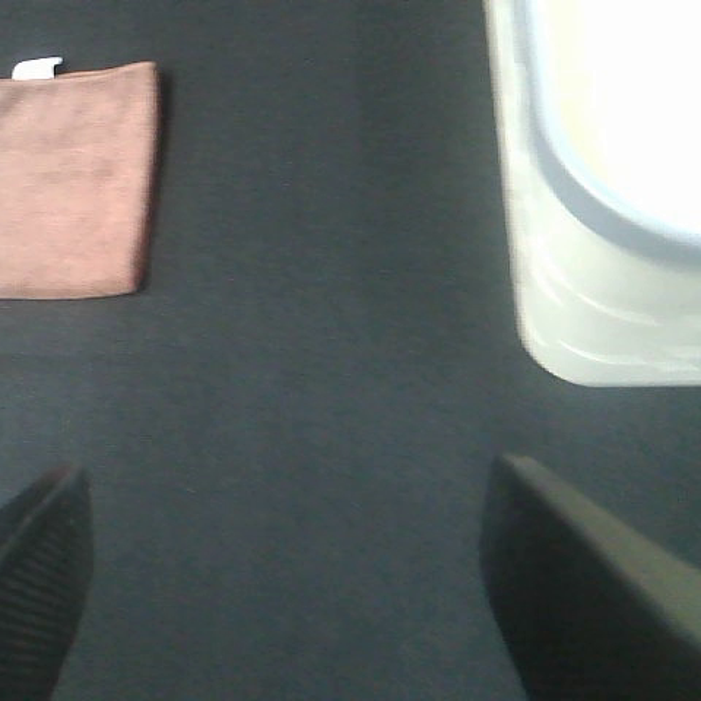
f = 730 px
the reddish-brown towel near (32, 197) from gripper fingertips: 42.4 centimetres
